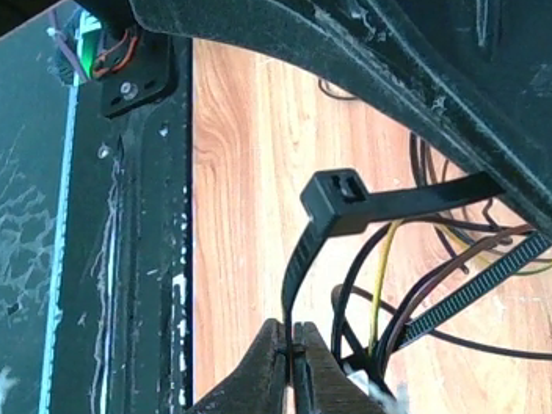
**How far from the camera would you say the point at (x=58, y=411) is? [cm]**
40.8 cm

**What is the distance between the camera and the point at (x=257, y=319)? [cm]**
34.7 cm

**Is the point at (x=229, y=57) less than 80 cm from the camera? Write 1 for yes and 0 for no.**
1

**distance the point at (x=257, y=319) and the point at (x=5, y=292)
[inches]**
9.9 in

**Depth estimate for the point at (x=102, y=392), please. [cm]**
39.3 cm

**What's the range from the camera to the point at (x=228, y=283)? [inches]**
14.5 in

